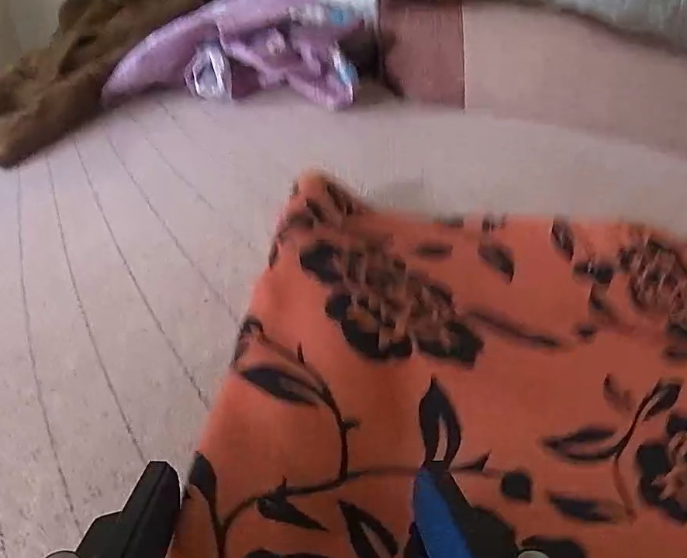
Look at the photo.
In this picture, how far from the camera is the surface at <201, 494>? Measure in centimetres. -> 11.2 cm or so.
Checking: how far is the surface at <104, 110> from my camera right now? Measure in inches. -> The camera is 19.4 in from the surface at <104, 110>.
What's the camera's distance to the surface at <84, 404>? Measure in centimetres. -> The depth is 17.7 cm.
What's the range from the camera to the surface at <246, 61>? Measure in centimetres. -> The depth is 44.6 cm.
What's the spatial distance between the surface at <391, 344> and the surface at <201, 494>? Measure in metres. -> Roughly 0.087 m in a straight line.
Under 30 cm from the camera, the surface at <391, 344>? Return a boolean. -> true
